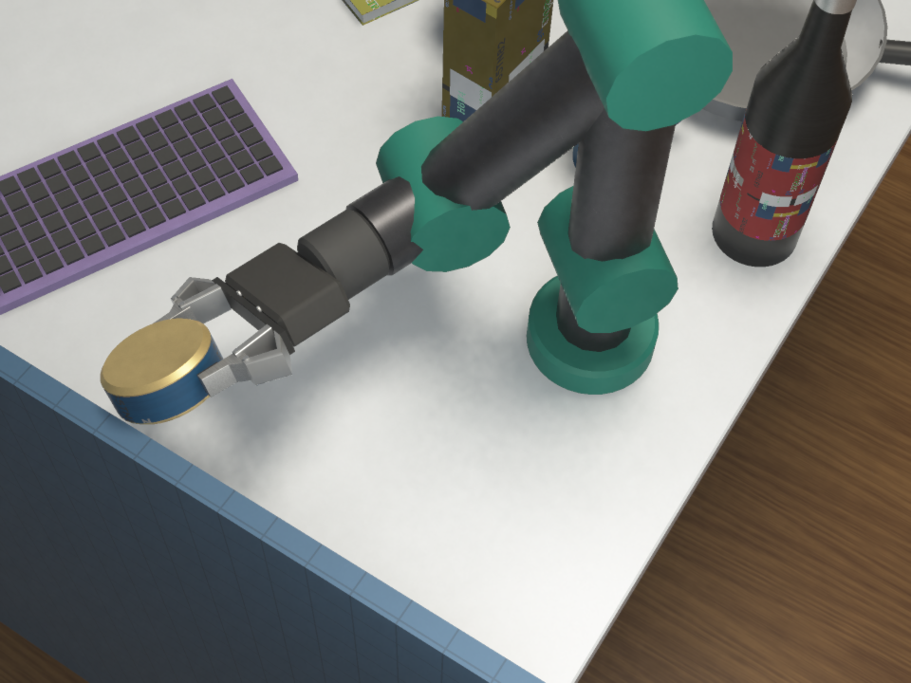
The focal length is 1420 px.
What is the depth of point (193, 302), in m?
1.07
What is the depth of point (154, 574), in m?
1.22
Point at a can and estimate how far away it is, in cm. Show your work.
Pixel: (159, 371)
Endpoints: (109, 398), (215, 345)
Apparent size = sqrt((215 - 109)^2 + (398 - 345)^2) = 119 px
Real size: about 8.2 cm
Distance from the camera = focal length * real size / apparent size = 1420 * 8.2 / 119 = 97.8 cm
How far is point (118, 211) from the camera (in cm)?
123.2
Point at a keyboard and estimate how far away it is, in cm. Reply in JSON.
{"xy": [133, 190], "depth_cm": 124.4}
